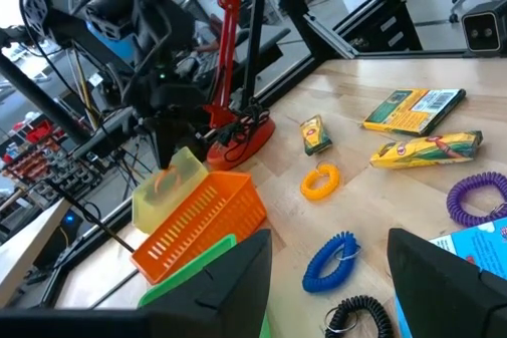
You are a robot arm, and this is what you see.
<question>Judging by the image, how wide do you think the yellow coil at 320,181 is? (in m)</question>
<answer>Around 0.051 m.</answer>
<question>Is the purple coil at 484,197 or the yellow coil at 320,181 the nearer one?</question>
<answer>The purple coil.</answer>
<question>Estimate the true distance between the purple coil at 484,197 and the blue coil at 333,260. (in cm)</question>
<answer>Around 12.9 cm.</answer>
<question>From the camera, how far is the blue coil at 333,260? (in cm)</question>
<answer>Around 28.2 cm.</answer>
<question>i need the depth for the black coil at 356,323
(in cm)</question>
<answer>Around 22.6 cm.</answer>
